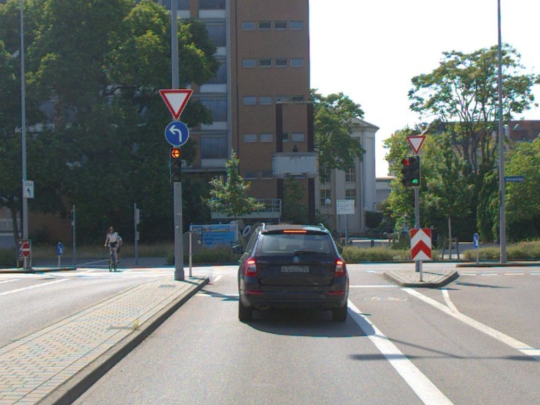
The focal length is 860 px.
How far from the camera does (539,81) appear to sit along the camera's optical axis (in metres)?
75.4

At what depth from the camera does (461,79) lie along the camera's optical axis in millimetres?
76540

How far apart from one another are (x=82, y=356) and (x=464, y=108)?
69.1m

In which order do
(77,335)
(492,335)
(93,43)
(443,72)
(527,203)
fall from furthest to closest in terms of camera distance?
(443,72) > (93,43) > (527,203) > (492,335) > (77,335)

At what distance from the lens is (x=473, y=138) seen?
76.6 meters

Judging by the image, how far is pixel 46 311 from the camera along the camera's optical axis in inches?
600

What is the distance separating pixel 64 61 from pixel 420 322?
49.5 meters

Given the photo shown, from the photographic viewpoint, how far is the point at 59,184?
59.4m

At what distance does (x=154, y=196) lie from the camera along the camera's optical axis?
60962 mm

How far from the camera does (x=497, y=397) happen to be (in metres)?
7.52

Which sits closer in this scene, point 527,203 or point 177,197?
point 527,203

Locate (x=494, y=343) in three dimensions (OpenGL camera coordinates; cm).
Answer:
(290, -173, -1098)

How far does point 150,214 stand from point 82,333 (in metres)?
50.4

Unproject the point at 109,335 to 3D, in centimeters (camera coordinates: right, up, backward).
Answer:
(-200, -157, -1068)

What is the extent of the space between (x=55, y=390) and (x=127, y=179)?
52958mm

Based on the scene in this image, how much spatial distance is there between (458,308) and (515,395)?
786 cm

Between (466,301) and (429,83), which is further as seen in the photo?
(429,83)

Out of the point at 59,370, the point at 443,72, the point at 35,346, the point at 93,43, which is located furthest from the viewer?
the point at 443,72

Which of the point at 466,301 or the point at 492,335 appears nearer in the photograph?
the point at 492,335

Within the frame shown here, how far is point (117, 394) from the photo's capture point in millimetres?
7504

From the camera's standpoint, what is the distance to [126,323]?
38.7ft

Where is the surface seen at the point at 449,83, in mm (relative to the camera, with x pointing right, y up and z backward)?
(15991, 10121, -76363)

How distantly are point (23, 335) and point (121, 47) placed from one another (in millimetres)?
51731
